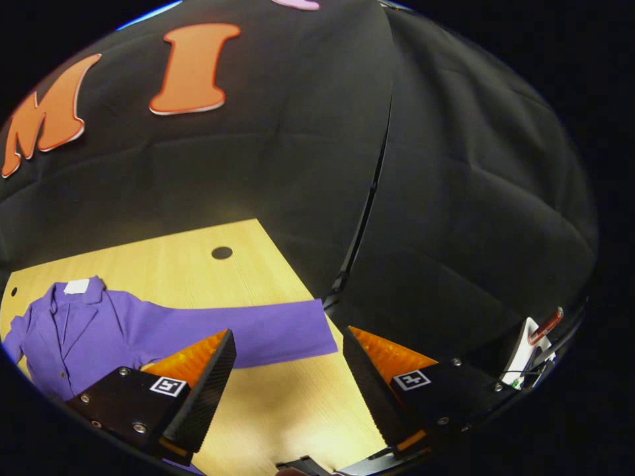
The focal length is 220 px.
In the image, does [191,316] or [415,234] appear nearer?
[191,316]

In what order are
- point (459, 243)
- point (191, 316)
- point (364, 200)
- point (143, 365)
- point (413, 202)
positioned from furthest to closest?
point (364, 200) > point (413, 202) > point (459, 243) > point (191, 316) > point (143, 365)

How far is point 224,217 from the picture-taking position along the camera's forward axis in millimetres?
595

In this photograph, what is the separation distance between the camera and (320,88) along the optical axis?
0.412m

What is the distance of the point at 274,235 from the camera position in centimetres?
70.6

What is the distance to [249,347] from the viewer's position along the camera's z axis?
292mm

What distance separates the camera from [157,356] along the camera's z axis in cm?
21.9

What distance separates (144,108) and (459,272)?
2.963ft

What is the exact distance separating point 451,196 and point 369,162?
0.288 meters

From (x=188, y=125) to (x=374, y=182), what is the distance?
22.92 inches

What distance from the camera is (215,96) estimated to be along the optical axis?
1.045ft

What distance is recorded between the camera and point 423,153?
0.510 meters

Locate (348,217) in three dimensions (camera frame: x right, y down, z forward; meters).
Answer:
(0.108, -0.082, 0.739)

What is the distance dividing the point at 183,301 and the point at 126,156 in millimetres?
391

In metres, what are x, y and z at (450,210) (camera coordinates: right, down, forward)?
(0.375, -0.087, 0.509)

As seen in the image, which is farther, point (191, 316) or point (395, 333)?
point (395, 333)

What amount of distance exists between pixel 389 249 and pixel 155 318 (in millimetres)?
700

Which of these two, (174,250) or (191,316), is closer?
(191,316)

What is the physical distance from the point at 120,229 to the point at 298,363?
0.593 meters

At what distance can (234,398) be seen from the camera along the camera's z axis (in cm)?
20.7

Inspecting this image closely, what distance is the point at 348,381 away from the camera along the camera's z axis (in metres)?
0.268

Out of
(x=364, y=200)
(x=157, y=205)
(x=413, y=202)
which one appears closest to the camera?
(x=157, y=205)

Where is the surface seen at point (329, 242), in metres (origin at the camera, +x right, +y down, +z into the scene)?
(0.046, 0.020, 0.785)
